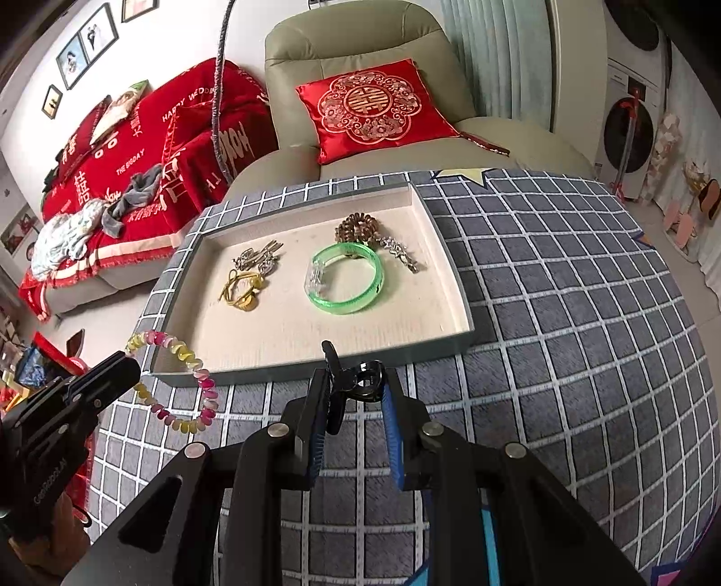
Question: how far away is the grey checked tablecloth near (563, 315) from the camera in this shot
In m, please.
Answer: 0.201 metres

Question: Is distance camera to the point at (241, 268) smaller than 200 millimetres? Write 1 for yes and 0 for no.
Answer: 0

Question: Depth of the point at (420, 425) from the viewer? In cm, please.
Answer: 8.3 centimetres

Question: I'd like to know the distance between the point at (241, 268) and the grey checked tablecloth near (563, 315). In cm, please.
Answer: 35.0 centimetres

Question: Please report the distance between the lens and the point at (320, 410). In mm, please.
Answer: 92 millimetres

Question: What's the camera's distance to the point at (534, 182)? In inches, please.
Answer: 12.8 inches

